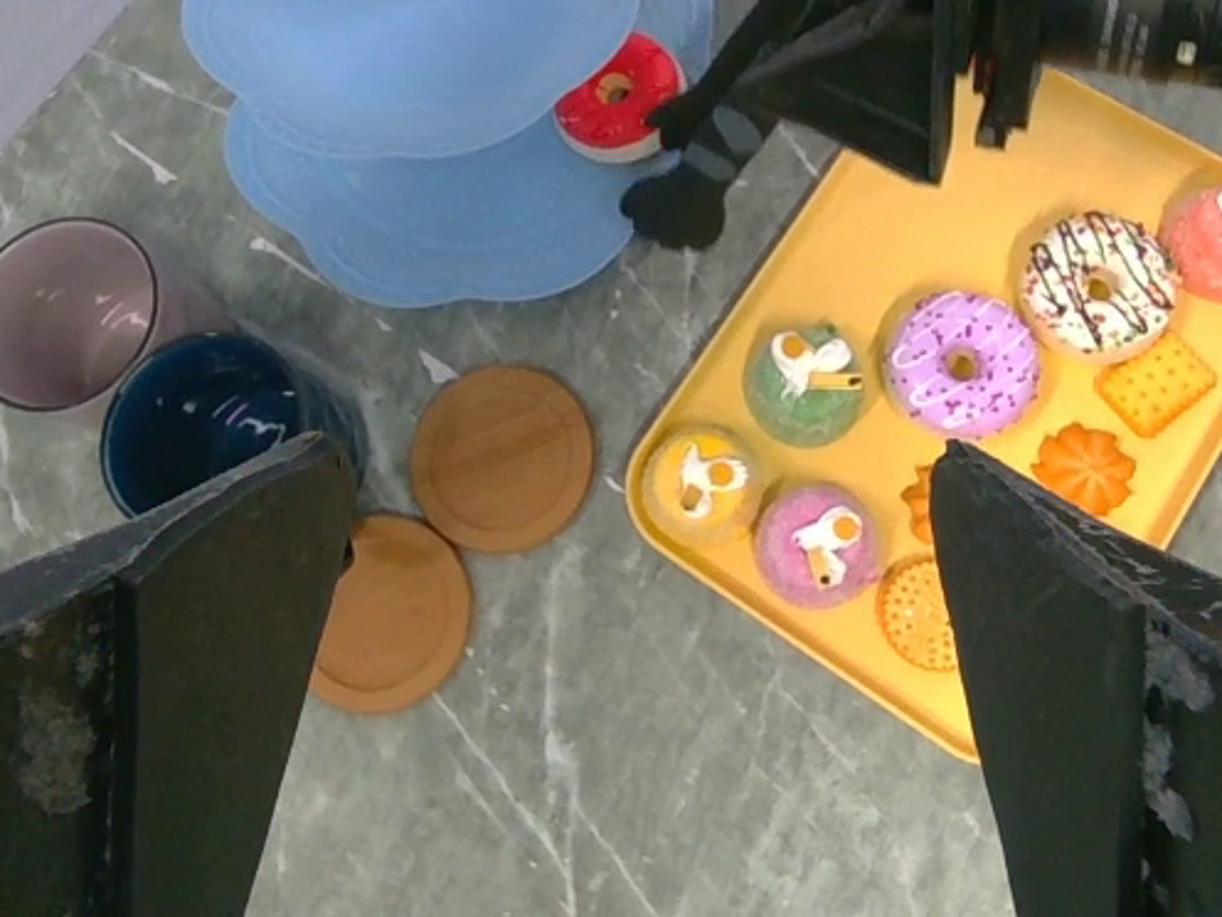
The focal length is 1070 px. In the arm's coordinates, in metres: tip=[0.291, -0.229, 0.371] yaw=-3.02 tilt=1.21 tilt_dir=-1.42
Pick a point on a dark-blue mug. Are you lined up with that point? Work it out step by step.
Dark-blue mug: pixel (213, 400)
Where the gripper would land if it went straight down: (727, 621)
Gap right in the image: about -0.236 m
Gap up in the image: about 0.094 m
Image right, in the arm's axes = (cos(yaw), sin(yaw)) = (cos(-3.02), sin(-3.02)) = (-0.993, -0.121)
Image up, in the arm's axes = (-sin(yaw), cos(yaw)) = (0.121, -0.993)
Move = gap right * image right + gap up * image up = -0.236 * (-0.993, -0.121) + 0.094 * (0.121, -0.993) = (0.246, -0.065) m
Target = tip + move = (0.291, -0.229) + (0.246, -0.065) = (0.537, -0.294) m
Distance to move = sqrt(0.246^2 + (-0.065)^2) = 0.254 m
Lined up (within 0.02 m)? 0.254 >= 0.02, so no
